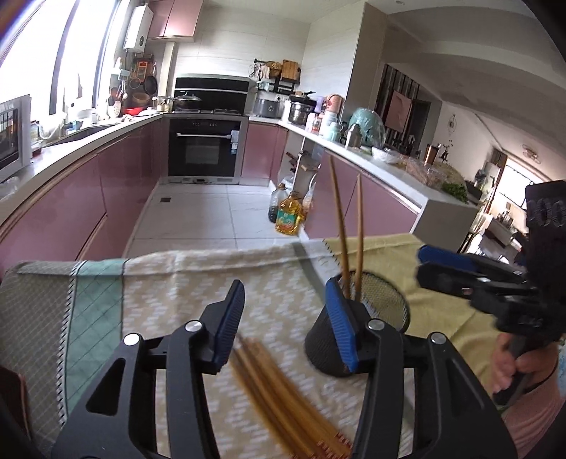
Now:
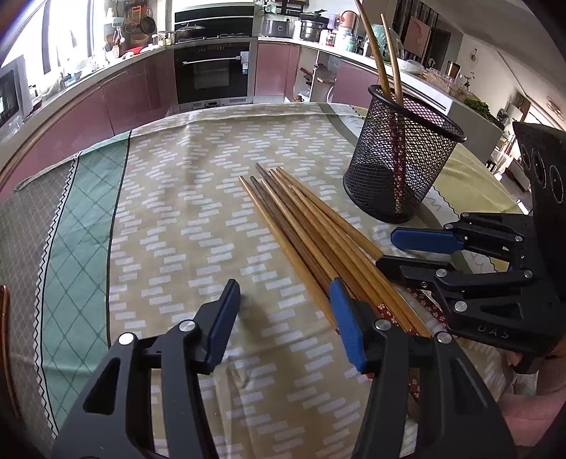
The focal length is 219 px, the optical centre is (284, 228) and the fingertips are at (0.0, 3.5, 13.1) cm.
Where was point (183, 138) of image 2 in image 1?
[171, 290]
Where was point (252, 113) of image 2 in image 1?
[231, 263]
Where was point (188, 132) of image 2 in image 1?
[175, 284]
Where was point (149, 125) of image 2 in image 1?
[140, 258]
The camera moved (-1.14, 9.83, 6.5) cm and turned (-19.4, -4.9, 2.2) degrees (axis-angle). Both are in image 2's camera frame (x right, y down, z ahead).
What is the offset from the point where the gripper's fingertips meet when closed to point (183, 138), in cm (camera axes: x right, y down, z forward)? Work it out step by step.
In image 1: (171, 290)
Lens distortion: too large to triangulate
Depth ~ 21.2 cm
Right of the camera ~ -11.3 cm
Down from the camera ~ -10.1 cm
Offset = (right, down, depth) - fingertips = (-11.3, -10.1, 21.2) - (0.0, 3.5, 13.1) = (-11.3, -13.6, 8.1) cm
Between the fingers? no
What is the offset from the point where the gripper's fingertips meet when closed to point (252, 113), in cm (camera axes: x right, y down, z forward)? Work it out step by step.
In image 1: (231, 263)
Lens distortion: too large to triangulate
Depth ~ 25.5 cm
Right of the camera ~ -4.2 cm
Down from the camera ~ -15.1 cm
Offset = (right, down, depth) - fingertips = (-4.2, -15.1, 25.5) - (0.0, 3.5, 13.1) = (-4.2, -18.6, 12.4) cm
Between the fingers? no
